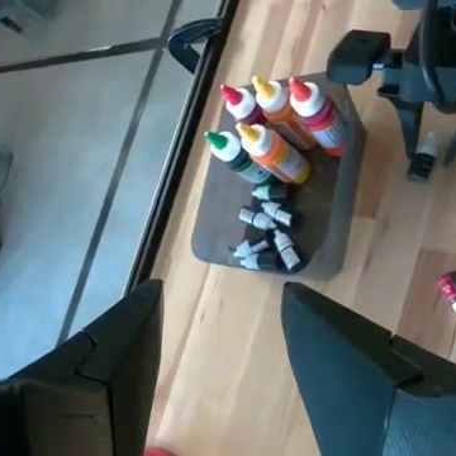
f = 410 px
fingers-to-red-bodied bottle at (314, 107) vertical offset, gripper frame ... Up by 3.5 cm
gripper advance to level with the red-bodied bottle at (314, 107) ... 28.6 cm
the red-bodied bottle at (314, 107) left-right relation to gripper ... Right
